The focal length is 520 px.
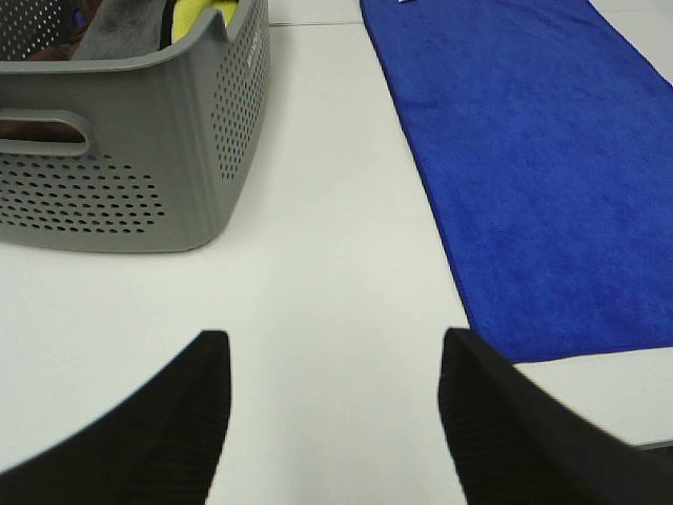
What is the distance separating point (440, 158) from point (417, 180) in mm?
40

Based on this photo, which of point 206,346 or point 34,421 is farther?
point 34,421

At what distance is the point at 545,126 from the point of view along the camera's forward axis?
55.9 cm

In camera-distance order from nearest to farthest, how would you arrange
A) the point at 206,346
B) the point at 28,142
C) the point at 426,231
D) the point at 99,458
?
the point at 99,458 → the point at 206,346 → the point at 28,142 → the point at 426,231

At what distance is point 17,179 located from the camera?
0.359 metres

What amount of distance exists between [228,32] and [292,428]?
28.2 cm

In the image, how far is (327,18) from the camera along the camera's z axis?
698 millimetres

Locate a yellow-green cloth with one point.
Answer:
(200, 15)

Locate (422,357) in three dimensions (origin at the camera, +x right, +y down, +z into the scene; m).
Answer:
(0.065, 0.095, 0.387)

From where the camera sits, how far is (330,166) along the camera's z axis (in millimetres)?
516

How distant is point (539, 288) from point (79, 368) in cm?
36.1

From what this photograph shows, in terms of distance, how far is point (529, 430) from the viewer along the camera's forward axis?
77 mm

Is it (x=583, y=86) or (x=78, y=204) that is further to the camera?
(x=583, y=86)

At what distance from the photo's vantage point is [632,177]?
0.513 m

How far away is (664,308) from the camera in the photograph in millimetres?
424

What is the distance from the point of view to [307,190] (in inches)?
19.45

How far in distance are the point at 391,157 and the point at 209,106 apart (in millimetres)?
221

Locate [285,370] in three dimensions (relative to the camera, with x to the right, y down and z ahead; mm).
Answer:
(-36, 102, 377)
